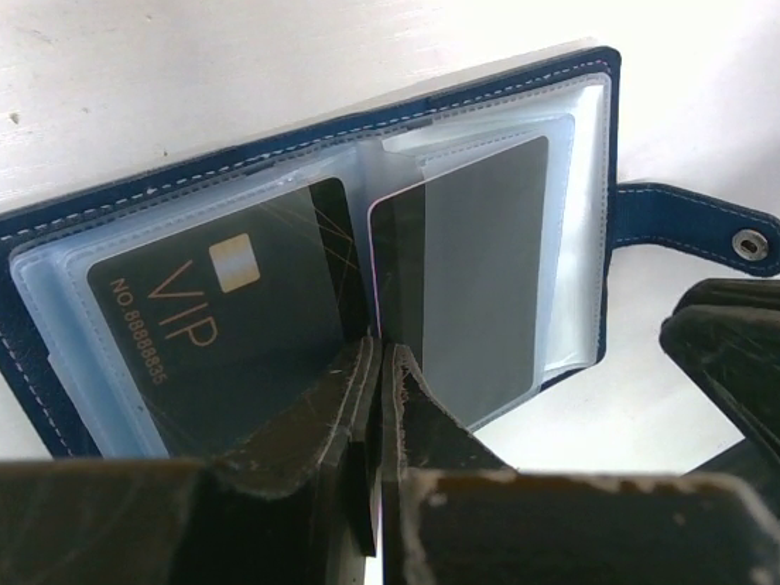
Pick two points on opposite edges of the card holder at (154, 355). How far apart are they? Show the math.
Physical span ~ 18.1 cm
Opposite edges: (8, 382), (689, 193)
Span in the image = sqrt((689 - 8)**2 + (382 - 193)**2) = 707 px
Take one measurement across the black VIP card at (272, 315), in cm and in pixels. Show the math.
Physical span ~ 5.4 cm
Opposite edges: (129, 368), (361, 283)
Span in the image = sqrt((361 - 129)**2 + (368 - 283)**2) = 247 px
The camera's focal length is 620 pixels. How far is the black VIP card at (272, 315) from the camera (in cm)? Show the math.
Distance = focal length * physical span / span in the image = 620 * 5.4 / 247 = 13.6 cm
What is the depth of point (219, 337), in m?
0.134
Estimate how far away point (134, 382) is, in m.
0.130
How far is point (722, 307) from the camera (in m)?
0.145
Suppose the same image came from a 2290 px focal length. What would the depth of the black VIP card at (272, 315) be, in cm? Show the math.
Distance = focal length * physical span / span in the image = 2290 * 5.4 / 247 = 50.1 cm
